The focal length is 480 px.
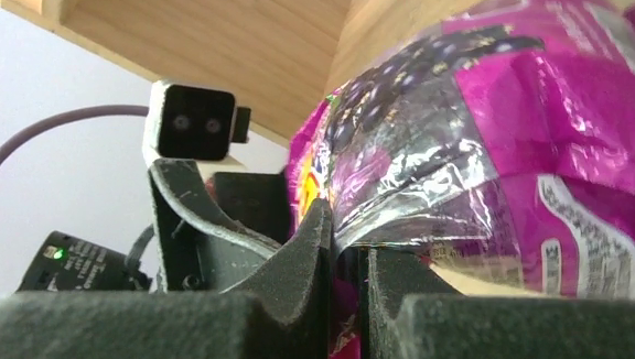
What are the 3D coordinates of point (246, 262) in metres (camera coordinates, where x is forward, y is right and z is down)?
(0.202, -0.029, 0.034)

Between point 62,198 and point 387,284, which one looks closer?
point 387,284

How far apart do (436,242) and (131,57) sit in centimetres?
31.0

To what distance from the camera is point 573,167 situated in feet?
0.34

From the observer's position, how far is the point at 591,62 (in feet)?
0.36

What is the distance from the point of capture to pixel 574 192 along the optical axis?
10.4cm

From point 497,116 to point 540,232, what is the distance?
2.8 centimetres

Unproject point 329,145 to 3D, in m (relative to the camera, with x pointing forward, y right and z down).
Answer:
(0.142, 0.004, -0.010)

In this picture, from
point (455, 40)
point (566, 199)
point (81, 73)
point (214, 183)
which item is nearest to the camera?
point (566, 199)

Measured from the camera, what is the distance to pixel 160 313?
3.5 cm

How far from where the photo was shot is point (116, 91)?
64.6 centimetres

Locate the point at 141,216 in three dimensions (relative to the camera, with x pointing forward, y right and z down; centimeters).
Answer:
(67.5, -24.0, 5.0)

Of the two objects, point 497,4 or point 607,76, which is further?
point 497,4

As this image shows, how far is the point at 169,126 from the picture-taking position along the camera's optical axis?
0.866ft

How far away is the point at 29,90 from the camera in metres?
0.62

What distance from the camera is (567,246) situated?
0.10 metres

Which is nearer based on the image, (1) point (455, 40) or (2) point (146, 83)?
(1) point (455, 40)

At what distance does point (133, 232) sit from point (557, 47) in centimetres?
65.2

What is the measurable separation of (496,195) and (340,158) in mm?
46

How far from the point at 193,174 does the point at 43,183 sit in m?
0.49

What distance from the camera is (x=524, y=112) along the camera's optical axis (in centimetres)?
10.5

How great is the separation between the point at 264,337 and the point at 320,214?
0.09 m

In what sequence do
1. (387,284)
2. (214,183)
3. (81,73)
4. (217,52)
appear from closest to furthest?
(387,284)
(214,183)
(217,52)
(81,73)
